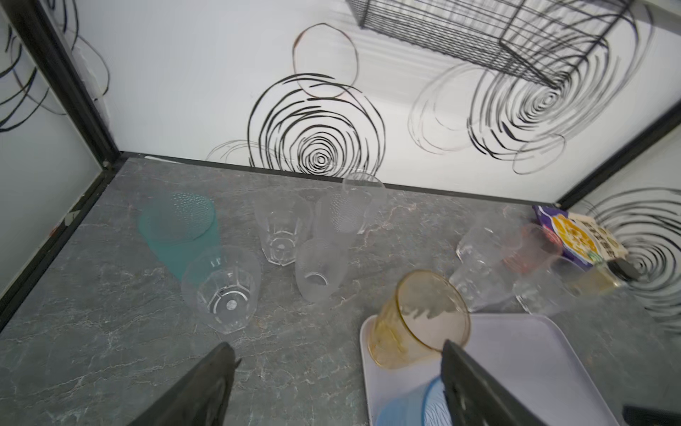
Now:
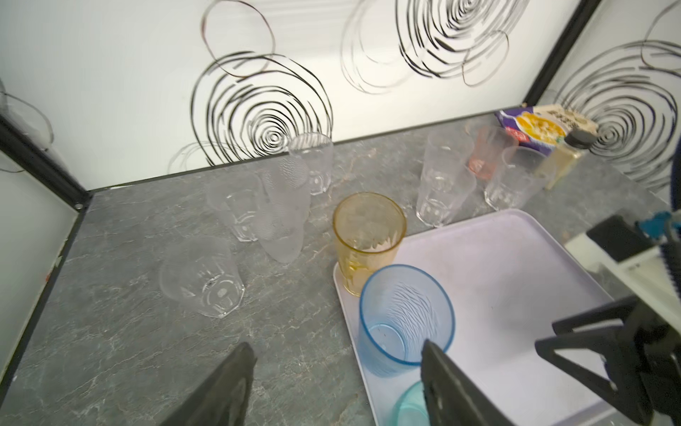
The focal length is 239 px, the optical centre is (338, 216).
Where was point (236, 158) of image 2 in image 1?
[278, 167]
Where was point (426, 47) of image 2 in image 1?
[491, 127]
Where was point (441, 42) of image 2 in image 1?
[506, 127]
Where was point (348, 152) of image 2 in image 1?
[389, 199]
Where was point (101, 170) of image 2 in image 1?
[140, 136]
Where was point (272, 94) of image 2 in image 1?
[335, 121]
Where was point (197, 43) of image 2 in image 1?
[283, 53]
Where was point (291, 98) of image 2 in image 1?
[351, 130]
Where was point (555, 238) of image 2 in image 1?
[581, 361]
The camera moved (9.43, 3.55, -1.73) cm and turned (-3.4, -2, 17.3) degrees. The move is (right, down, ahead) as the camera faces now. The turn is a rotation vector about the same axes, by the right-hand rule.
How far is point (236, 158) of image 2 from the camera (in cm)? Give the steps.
Match in image 1: (278, 167)
Lens distortion: small
Corrected for the turn = (278, 167) rotated by (3.4, 2, -17.3) degrees = (272, 172)
Parallax in x = 272 - 236 = 36 px
Pixels from centre = 272 - 338 = -66 px
Depth = (focal length * move right - pixels from centre * move ahead) / parallax = (239 * 9.43 - (-66) * (-1.73)) / 36 = (2253.77 - 114.18) / 36 = 2139.59 / 36 = 59.4 cm
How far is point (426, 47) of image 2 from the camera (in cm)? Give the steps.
Match in image 1: (491, 127)
Lens distortion: small, but non-square pixels can throw off triangulation
Depth by eye ~ 54.3 cm
